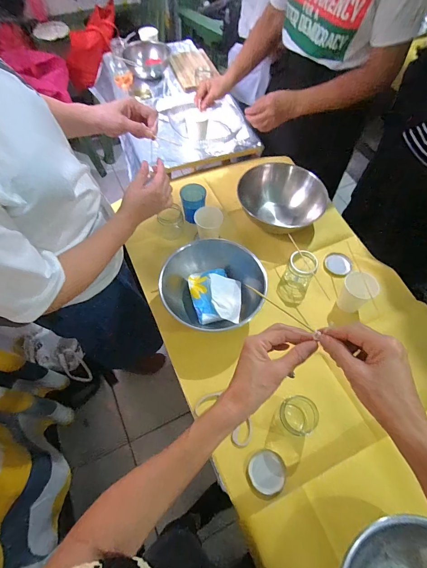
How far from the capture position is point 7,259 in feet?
1.388

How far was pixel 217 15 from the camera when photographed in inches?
66.50

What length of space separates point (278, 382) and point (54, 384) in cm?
96.4

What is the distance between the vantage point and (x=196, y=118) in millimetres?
982

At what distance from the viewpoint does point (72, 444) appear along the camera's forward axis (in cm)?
115.4

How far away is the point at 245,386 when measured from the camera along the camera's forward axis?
13.38 inches

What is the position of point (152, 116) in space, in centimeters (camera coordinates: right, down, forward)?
(-11.8, -32.2, 58.6)

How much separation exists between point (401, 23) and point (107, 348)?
133.7 cm

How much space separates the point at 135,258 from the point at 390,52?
2.631ft

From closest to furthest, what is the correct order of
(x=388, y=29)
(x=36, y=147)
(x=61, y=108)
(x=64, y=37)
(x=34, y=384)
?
(x=36, y=147) → (x=61, y=108) → (x=388, y=29) → (x=34, y=384) → (x=64, y=37)

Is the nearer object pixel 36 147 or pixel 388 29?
pixel 36 147

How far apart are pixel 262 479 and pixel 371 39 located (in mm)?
990

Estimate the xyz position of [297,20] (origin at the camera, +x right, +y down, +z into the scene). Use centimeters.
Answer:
(21.2, -66.6, 77.0)

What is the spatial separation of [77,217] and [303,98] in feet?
2.234

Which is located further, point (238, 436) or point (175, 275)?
point (175, 275)

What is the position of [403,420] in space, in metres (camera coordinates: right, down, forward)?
(0.168, 0.121, 0.269)

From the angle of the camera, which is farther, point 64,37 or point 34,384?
point 64,37

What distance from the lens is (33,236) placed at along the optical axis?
492 millimetres

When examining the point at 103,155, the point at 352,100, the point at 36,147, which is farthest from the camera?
the point at 103,155

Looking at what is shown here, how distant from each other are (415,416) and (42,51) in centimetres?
208.0

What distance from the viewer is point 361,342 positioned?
319 millimetres

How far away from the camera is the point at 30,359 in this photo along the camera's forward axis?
1186mm

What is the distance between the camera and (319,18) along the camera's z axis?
72.6 centimetres
